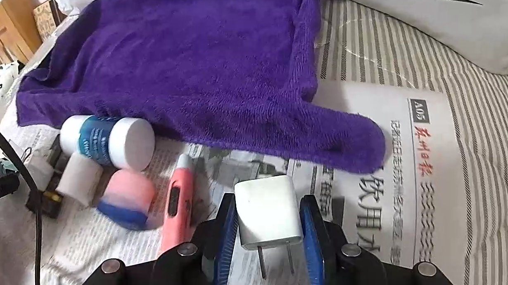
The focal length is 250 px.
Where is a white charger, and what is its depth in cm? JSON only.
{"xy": [267, 207], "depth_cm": 10.4}
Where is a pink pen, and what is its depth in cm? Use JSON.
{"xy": [180, 188], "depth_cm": 13.9}
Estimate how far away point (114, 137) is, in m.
0.140
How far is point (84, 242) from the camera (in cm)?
13.4
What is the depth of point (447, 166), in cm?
13.5
